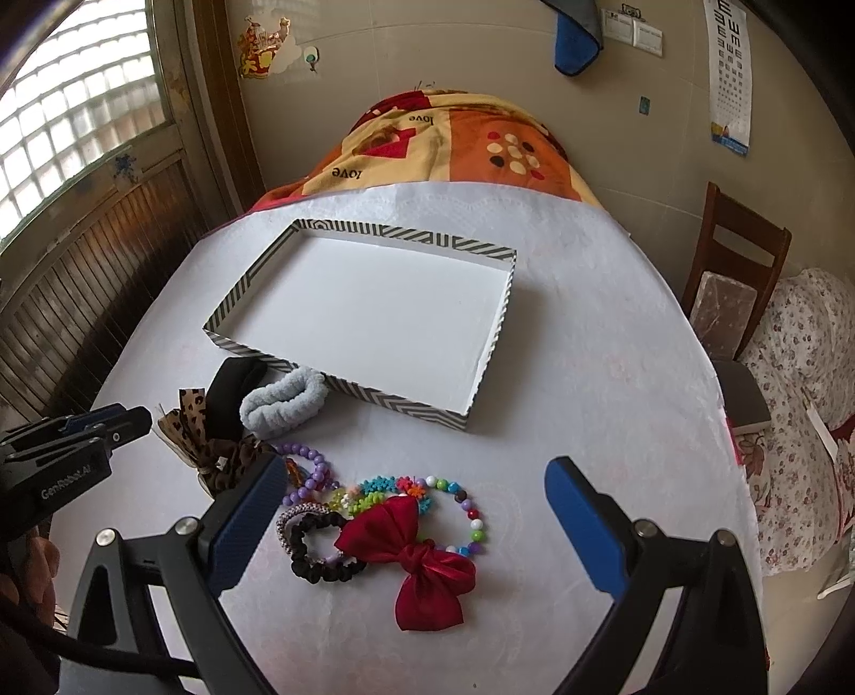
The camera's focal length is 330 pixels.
<question>So which is further, the patterned blanket seen at column 417, row 136 or the fluffy white scrunchie?
[1] the patterned blanket [2] the fluffy white scrunchie</question>
<answer>[1]</answer>
<question>I'd like the distance from the camera to the bow seen at column 381, row 534.
[1] 5.7 cm [2] 20.7 cm [3] 10.8 cm [4] 39.4 cm</question>
<answer>[2]</answer>
<question>how wide would u say the fluffy white scrunchie is
[1] 31.6 cm [2] 8.3 cm [3] 16.1 cm [4] 4.2 cm</question>
<answer>[4]</answer>
